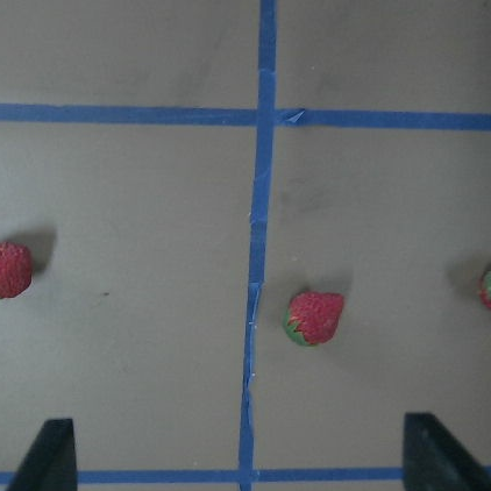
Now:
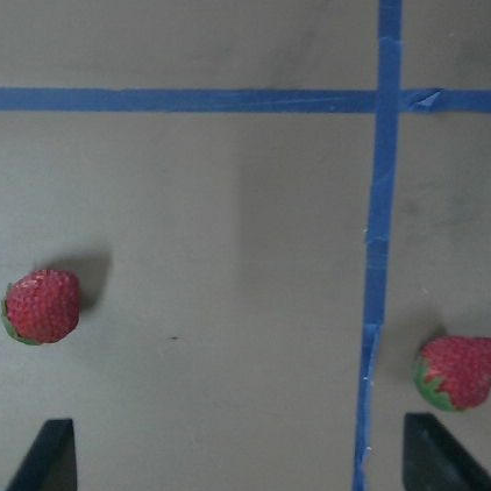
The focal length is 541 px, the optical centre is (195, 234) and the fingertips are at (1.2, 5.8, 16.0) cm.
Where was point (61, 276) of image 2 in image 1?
[16, 248]
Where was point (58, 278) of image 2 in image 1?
[14, 250]
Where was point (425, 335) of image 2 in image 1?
[294, 291]
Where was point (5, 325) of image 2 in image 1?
out of view
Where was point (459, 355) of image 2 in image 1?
[311, 306]
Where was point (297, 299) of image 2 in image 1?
[199, 265]
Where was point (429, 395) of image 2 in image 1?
[290, 334]
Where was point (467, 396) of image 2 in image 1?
[315, 335]
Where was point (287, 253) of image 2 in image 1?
[192, 230]
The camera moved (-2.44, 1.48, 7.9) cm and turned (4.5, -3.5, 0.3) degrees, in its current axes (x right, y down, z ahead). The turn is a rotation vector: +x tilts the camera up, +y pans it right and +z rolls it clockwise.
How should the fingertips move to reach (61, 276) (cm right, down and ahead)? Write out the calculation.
In image 1: (16, 248)
Lens distortion: small
With the camera's turn undone = (16, 248) rotated by (-4.5, 3.5, -0.3) degrees = (51, 291)
Parallax in y = 291 - 276 = 15 px
Pixels from centre = 291 - 234 = 57 px
Depth = (focal length * move down - pixels from centre * move ahead) / parallax = (541 * 1.48 - 57 * 7.9) / 15 = (800.68 - 450.3) / 15 = 350.38 / 15 = 23.4 cm
Right of the camera = (x - centre x) * depth / focal length = (61 - 195) * 23.4 / 541 = -5.8 cm
Down from the camera = (y - centre y) * depth / focal length = (276 - 234) * 23.4 / 541 = 1.8 cm
From the fingertips = (right, down, depth) - fingertips = (-5.8, 1.8, 23.4) - (1.2, 5.8, 16.0) = (-7.0, -4.0, 7.4) cm
Would the fingertips close on that exact spot? no
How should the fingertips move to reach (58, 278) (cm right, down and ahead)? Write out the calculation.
In image 1: (14, 250)
Lens distortion: small
With the camera's turn undone = (14, 250) rotated by (-4.5, 3.5, -0.3) degrees = (49, 293)
Parallax in y = 293 - 278 = 15 px
Pixels from centre = 293 - 234 = 59 px
Depth = (focal length * move down - pixels from centre * move ahead) / parallax = (541 * 1.48 - 59 * 7.9) / 15 = (800.68 - 466.1) / 15 = 334.58 / 15 = 22.3 cm
Right of the camera = (x - centre x) * depth / focal length = (58 - 195) * 22.3 / 541 = -5.6 cm
Down from the camera = (y - centre y) * depth / focal length = (278 - 234) * 22.3 / 541 = 1.8 cm
From the fingertips = (right, down, depth) - fingertips = (-5.6, 1.8, 22.3) - (1.2, 5.8, 16.0) = (-6.8, -4.0, 6.3) cm
Would the fingertips close on that exact spot? no
